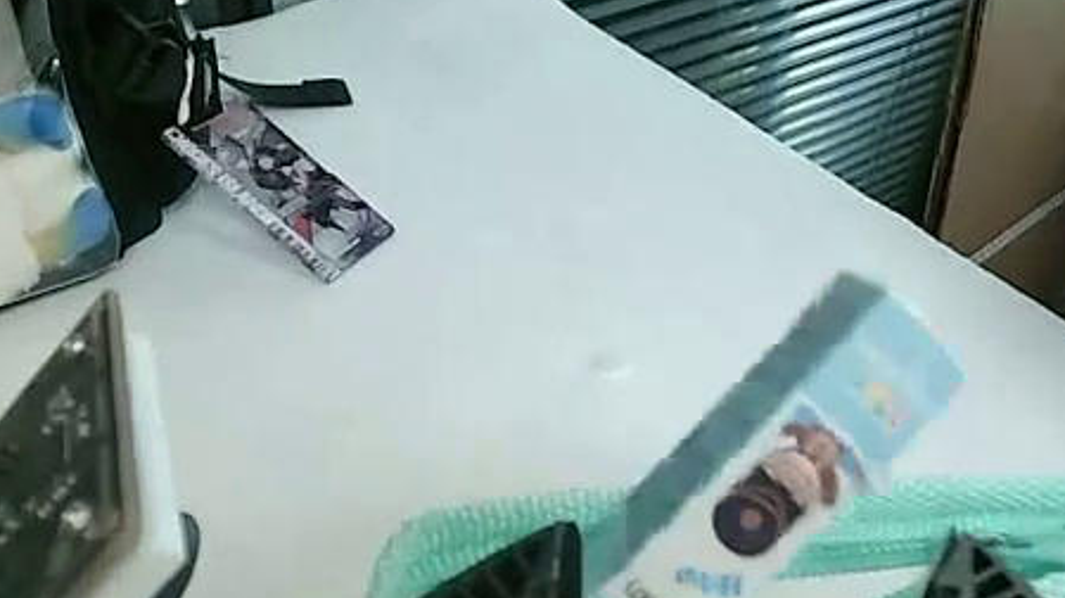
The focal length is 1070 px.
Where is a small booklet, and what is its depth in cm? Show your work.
Position in the image: (238, 150)
Edge pixels: (206, 121), (361, 255)
Size in pixels = sqrt((361 - 206)^2 + (255 - 121)^2) = 205 px
True size ≈ 9.6 cm
Depth = focal length * true size / size in pixels = 1070 * 9.6 / 205 = 50.1 cm
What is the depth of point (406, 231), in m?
0.525
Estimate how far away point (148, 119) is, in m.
0.472
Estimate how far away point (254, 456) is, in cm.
41.6
